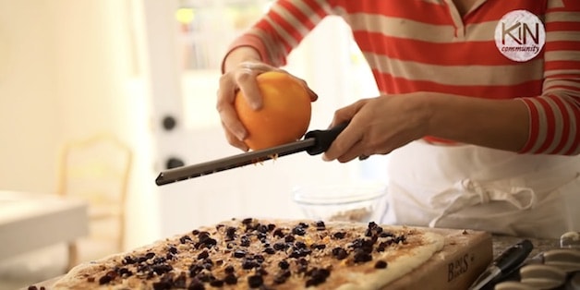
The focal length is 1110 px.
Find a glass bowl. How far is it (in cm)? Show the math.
Position in the image: (343, 201)
Opposite edges: (294, 200), (386, 202)
Size in pixels = √((386 − 294)² + (202 − 200)²) = 92 px
True size ≈ 23.6 cm
Depth = focal length × true size / size in pixels = 1110 × 23.6 / 92 = 284.7 cm
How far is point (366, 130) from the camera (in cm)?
238.7
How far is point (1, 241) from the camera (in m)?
4.05
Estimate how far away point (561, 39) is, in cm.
255.2
